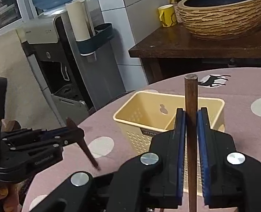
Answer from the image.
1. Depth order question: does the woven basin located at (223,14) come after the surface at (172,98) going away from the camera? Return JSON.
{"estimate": true}
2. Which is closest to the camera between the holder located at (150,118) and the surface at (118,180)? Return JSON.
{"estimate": "surface at (118,180)"}
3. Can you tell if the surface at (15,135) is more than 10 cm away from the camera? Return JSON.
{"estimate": true}
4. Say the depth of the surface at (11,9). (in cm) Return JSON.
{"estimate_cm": 104.6}
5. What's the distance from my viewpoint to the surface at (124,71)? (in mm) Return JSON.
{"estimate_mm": 1203}
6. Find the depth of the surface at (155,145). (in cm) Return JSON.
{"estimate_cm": 9.9}
